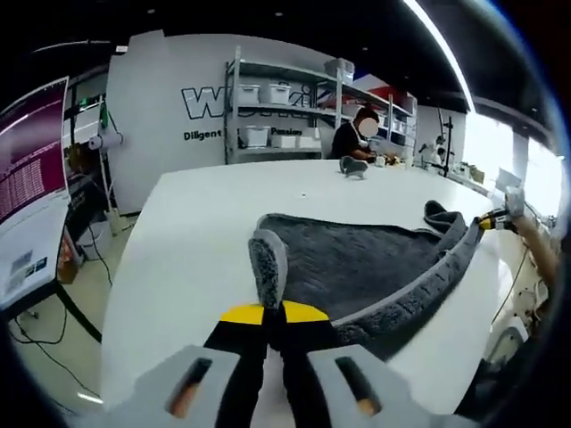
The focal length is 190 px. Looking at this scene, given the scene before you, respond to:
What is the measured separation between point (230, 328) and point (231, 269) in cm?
20.2

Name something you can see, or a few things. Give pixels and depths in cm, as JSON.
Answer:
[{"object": "grey towel", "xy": [366, 262], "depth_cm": 27.3}]

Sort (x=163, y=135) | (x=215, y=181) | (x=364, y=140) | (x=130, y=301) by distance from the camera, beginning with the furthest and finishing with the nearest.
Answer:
(x=163, y=135) → (x=364, y=140) → (x=215, y=181) → (x=130, y=301)

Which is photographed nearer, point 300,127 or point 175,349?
point 175,349

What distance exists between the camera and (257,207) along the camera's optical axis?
1.568 ft

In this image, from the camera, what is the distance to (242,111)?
2310mm

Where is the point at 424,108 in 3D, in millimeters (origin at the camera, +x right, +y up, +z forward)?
(4500, 3363, 3811)

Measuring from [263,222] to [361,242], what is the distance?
19.1 centimetres

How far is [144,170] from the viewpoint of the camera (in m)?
1.965

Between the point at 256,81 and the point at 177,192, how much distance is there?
7.934 ft

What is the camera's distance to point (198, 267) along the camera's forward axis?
0.877 feet

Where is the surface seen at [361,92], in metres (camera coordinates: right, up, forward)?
(1.403, 2.127, 2.491)

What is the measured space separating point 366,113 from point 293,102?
1580mm

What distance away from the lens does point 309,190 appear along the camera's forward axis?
615mm

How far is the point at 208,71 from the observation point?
1840 millimetres

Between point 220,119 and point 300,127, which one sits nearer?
point 220,119

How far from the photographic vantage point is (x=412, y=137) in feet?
12.262

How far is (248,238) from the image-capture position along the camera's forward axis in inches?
13.76
